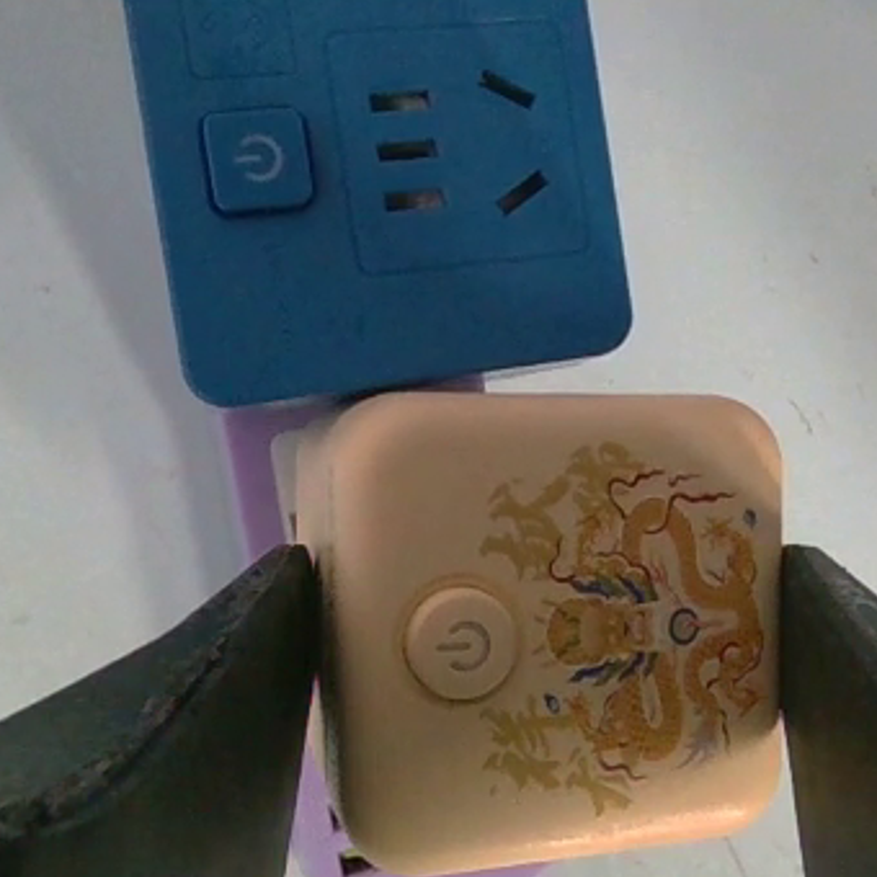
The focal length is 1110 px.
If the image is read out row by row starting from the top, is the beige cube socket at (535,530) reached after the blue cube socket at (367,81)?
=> yes
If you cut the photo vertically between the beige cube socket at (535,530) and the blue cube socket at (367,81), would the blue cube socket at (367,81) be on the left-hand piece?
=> yes
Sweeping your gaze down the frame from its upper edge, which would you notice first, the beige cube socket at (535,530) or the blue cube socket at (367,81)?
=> the blue cube socket
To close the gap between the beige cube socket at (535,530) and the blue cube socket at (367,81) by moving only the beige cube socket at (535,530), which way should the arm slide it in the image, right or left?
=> left
